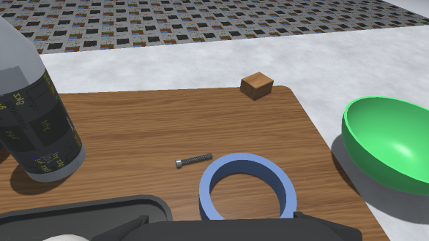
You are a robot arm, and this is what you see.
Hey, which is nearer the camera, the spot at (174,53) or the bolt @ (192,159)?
the bolt @ (192,159)

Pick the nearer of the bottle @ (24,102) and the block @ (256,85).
the bottle

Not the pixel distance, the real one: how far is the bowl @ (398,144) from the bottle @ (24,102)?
around 17 in

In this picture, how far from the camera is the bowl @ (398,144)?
around 12 in

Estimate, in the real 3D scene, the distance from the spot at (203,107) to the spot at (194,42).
around 98 in

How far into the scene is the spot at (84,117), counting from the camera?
around 13 in

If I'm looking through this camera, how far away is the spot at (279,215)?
around 9 in

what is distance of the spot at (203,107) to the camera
around 14 in

